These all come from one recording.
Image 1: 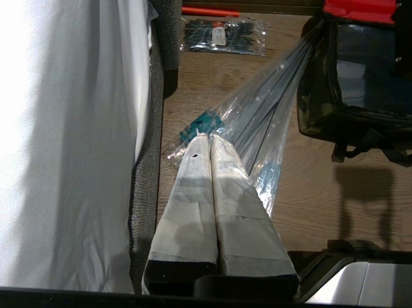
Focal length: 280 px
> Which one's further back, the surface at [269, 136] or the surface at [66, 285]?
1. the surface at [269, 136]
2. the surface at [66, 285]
1. the surface at [269, 136]
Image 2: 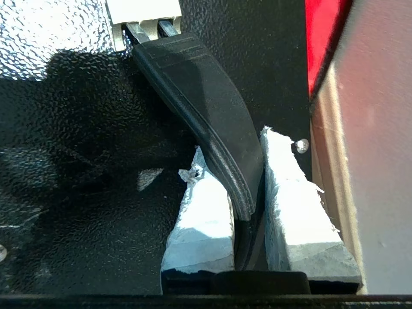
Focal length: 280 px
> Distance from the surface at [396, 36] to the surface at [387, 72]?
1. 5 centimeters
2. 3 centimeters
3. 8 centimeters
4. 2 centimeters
2. 3 centimeters
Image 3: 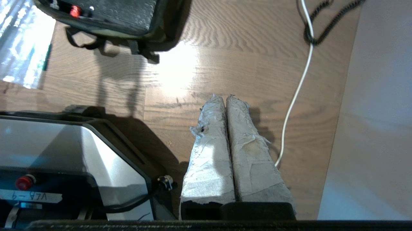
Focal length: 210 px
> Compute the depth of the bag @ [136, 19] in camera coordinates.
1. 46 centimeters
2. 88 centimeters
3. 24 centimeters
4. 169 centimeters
1. 46 centimeters
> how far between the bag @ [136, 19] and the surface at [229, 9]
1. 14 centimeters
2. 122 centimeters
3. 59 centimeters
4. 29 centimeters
4. 29 centimeters
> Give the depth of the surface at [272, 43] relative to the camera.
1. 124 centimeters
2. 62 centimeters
2. 62 centimeters
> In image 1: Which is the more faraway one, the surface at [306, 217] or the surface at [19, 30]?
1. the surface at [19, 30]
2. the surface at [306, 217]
2. the surface at [306, 217]
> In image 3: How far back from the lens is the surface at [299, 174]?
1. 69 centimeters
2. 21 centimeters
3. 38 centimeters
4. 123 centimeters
1. 69 centimeters
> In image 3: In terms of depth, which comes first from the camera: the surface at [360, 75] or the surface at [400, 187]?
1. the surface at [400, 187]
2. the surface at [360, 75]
1. the surface at [400, 187]
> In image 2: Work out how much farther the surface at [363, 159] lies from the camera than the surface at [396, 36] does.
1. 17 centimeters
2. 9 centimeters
2. 9 centimeters
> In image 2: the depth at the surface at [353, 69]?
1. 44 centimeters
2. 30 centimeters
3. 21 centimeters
2. 30 centimeters
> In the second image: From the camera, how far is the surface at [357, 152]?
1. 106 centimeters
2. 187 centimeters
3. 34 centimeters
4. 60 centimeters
3. 34 centimeters
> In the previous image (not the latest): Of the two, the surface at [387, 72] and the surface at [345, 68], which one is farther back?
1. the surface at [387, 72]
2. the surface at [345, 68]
2. the surface at [345, 68]
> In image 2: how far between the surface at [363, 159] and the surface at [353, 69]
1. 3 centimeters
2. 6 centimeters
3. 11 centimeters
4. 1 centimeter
3. 11 centimeters
